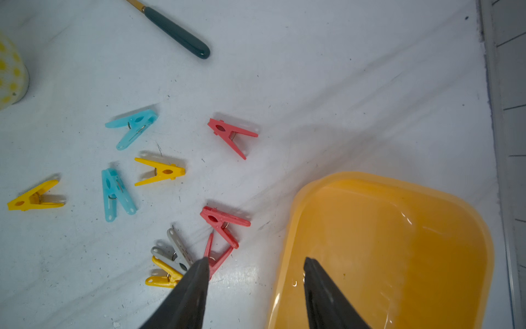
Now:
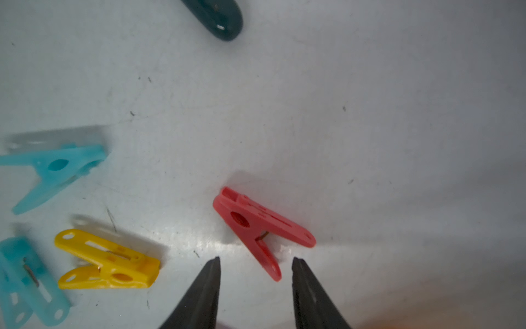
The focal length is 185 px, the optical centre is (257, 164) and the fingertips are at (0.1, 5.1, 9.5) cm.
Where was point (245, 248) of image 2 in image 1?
[226, 147]
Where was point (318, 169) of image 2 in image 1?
[253, 104]
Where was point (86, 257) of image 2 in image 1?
[149, 163]
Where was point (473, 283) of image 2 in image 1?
[347, 147]
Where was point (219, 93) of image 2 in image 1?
[205, 80]
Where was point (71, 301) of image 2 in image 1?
[137, 207]
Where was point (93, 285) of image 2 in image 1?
[153, 180]
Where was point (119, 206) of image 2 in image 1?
[163, 141]
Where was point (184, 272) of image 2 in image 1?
[198, 172]
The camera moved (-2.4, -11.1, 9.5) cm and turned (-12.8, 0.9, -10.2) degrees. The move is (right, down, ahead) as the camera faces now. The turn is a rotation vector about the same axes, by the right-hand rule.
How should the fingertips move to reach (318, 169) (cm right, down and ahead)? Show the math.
Same point in image 1: (253, 104)
Lens distortion: small, but non-square pixels can throw off triangulation
Depth ≈ 9.6 cm
Right of the camera = (x - centre x) * depth / focal length = (318 - 257) * 9.6 / 185 = 3.2 cm
Down from the camera = (y - centre y) * depth / focal length = (169 - 164) * 9.6 / 185 = 0.3 cm
Offset = (right, down, depth) - fingertips = (3.2, 0.3, 9.6) - (0.1, 5.1, 9.5) = (3.1, -4.8, 0.1) cm
Is that point where the fingertips would close? no
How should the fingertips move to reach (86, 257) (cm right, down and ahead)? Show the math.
Same point in image 1: (149, 163)
Lens distortion: small
Corrected for the turn = (149, 163) rotated by (12.8, -0.9, 10.2) degrees = (147, 100)
Parallax in y = 100 - 257 = -157 px
Pixels from centre = 100 - 164 = -64 px
Depth = (focal length * move down - pixels from centre * move ahead) / parallax = (185 * (-11.1) - (-64) * 9.5) / (-157) = (-2053.5 - (-608)) / (-157) = -1445.5 / (-157) = 9.2 cm
Right of the camera ≈ -8.6 cm
Down from the camera ≈ 4.3 cm
Offset = (right, down, depth) - fingertips = (-8.6, 4.3, 9.2) - (0.1, 5.1, 9.5) = (-8.7, -0.8, -0.3) cm
Is that point where the fingertips would close? no
